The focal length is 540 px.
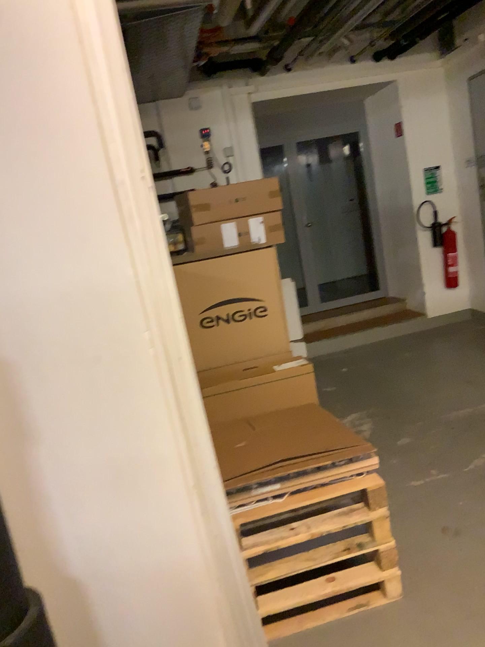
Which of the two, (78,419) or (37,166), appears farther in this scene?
(78,419)

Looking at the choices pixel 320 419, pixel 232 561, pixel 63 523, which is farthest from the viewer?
pixel 320 419

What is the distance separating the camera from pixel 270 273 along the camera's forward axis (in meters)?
3.06

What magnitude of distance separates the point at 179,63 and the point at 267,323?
2310 mm

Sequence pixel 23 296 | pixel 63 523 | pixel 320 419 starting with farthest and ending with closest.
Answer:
1. pixel 320 419
2. pixel 63 523
3. pixel 23 296

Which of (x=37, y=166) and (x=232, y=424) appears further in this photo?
(x=232, y=424)

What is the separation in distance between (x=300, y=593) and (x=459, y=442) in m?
1.63

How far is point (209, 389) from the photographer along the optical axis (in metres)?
2.88

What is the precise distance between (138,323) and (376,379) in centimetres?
386

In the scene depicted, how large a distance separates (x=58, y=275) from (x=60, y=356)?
0.16 m

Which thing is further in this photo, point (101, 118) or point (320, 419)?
point (320, 419)

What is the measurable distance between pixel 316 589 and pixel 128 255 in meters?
1.66

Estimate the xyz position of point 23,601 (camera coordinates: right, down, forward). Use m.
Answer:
(-0.38, 0.49, 0.93)

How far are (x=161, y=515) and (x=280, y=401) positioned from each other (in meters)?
1.68

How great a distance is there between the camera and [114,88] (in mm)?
1003

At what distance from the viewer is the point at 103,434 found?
42.2 inches

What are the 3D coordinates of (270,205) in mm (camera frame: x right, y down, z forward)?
(199, -766, 3705)

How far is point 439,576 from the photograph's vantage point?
217 cm

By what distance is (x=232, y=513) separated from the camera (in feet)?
6.38

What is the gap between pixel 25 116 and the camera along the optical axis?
3.09 feet

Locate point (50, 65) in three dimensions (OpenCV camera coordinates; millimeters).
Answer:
(-323, -424, 914)

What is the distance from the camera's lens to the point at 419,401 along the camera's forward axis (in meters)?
3.96

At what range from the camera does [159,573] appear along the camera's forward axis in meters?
1.14
